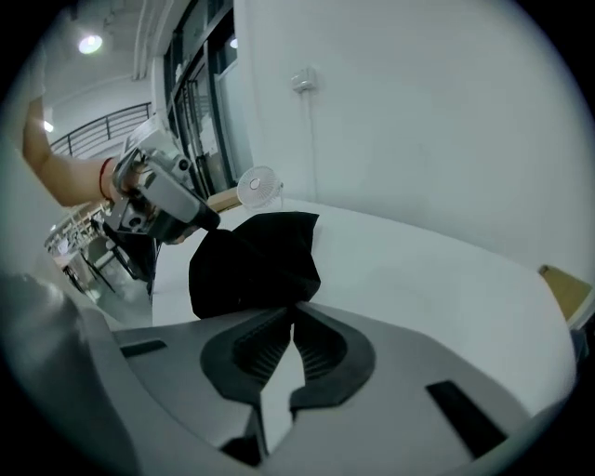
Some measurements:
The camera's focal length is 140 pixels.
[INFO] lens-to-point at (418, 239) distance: 281 millimeters
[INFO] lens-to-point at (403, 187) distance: 381 millimeters
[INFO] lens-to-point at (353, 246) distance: 300 millimeters
